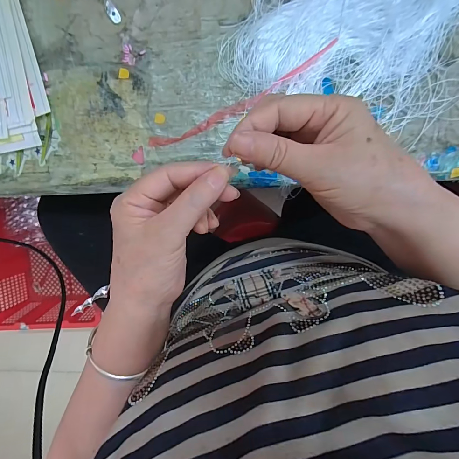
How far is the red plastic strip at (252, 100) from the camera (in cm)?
30.7
